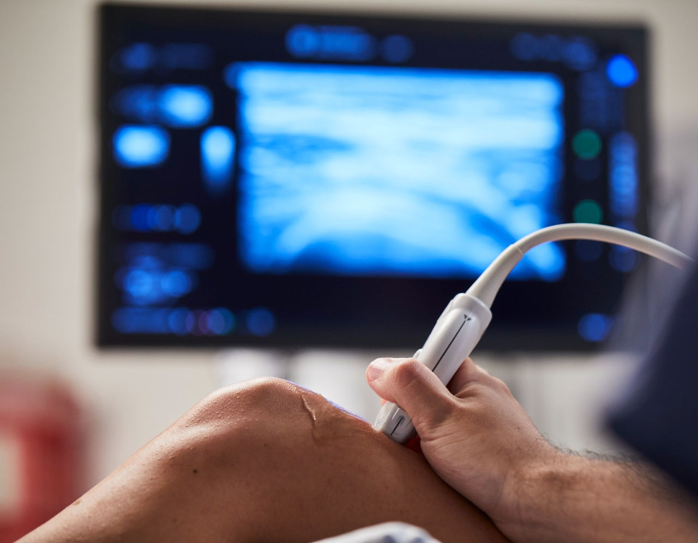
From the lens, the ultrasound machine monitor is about 93.0 centimetres away.
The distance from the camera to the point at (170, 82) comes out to 91.8 centimetres.
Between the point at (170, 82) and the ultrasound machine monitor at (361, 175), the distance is 19.7 centimetres.
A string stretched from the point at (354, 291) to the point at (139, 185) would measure 21.9 centimetres.
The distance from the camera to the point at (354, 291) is 91.6 centimetres.
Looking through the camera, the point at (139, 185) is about 90.5 centimetres away.
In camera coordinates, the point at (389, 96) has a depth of 93.7 centimetres.
